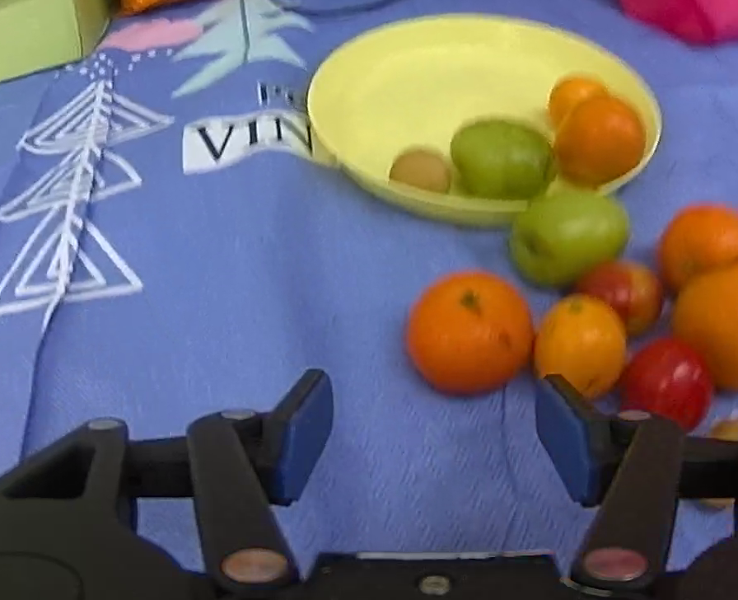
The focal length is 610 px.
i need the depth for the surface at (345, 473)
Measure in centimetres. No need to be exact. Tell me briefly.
The distance from the camera to the surface at (345, 473) is 18 cm.

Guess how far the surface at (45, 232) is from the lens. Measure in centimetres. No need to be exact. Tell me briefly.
Measured from the camera, the surface at (45, 232) is 26 cm away.

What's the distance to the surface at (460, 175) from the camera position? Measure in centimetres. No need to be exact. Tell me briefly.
The camera sees the surface at (460, 175) at a depth of 26 cm.

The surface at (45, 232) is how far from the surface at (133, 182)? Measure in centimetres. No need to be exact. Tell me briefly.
Measured in 3D, the distance from the surface at (133, 182) to the surface at (45, 232) is 5 cm.

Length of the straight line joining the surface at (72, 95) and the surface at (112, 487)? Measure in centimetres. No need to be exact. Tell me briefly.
Measured in 3D, the distance from the surface at (72, 95) to the surface at (112, 487) is 34 cm.

